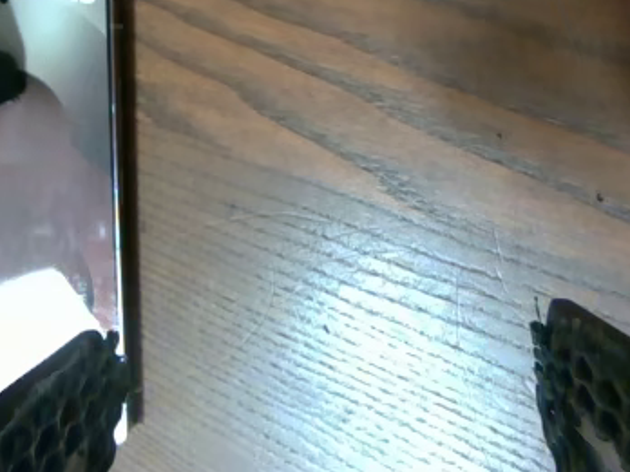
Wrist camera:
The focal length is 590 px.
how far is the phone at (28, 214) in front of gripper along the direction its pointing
11.2 centimeters
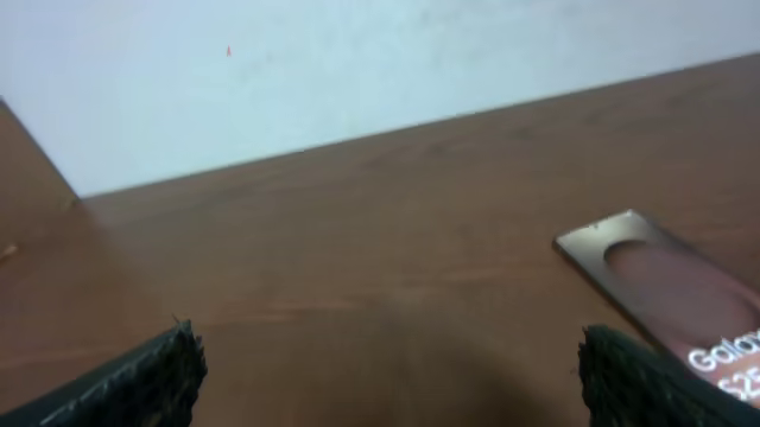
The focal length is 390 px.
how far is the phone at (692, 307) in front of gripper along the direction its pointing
12.3 centimeters
